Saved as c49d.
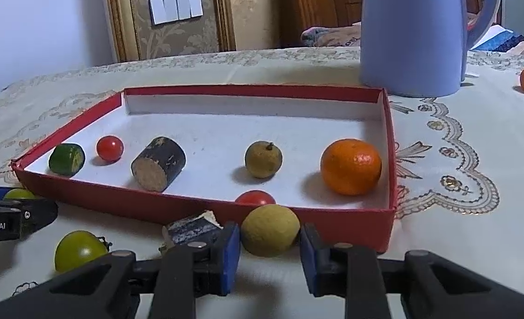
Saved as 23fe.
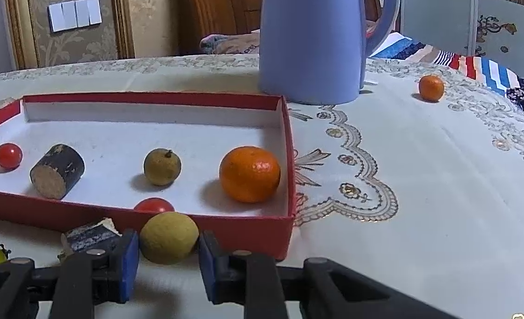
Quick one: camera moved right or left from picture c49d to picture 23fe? right
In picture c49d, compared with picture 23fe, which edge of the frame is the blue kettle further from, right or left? left
